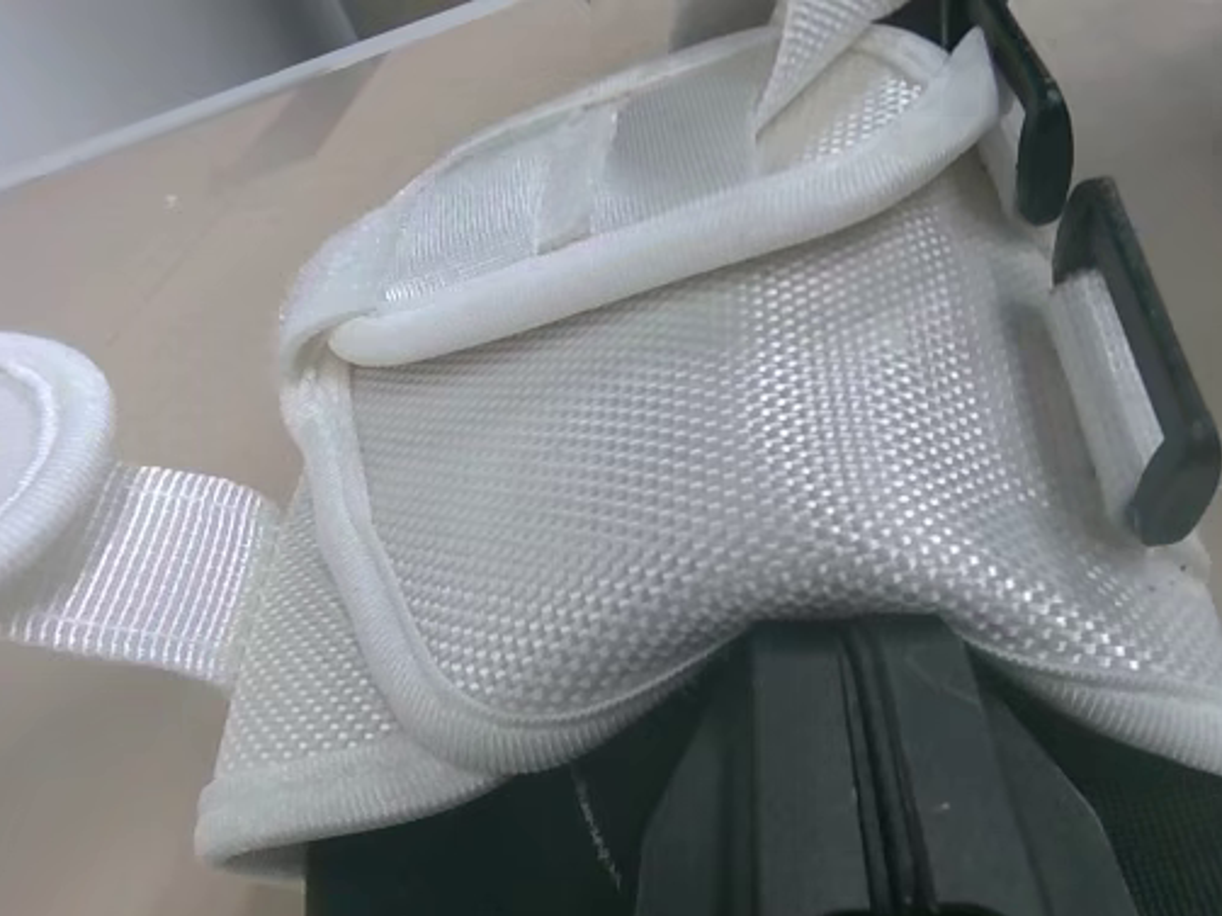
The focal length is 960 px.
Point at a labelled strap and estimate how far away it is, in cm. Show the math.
Location: (149, 584)
Endpoints: (117, 659), (159, 469)
Size in pixels = √((159 - 117)² + (659 - 469)²) = 195 px
Real size ≈ 2.6 cm
Distance = focal length × real size / size in pixels = 960 × 2.6 / 195 = 12.8 cm
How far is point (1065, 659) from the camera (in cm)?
8.2
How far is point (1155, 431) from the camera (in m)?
0.080
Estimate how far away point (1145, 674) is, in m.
0.084
